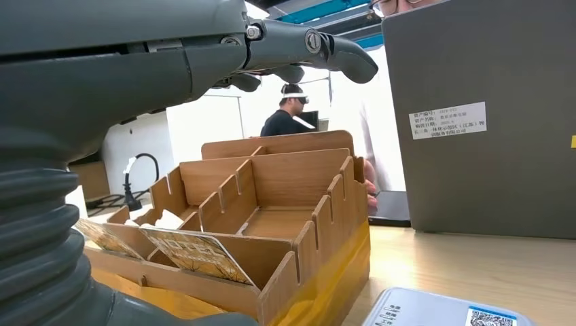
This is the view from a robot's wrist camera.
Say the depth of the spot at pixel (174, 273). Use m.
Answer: About 0.159 meters.
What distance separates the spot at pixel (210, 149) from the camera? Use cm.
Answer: 31.6 centimeters, roughly.
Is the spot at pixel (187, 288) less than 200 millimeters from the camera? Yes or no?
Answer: yes
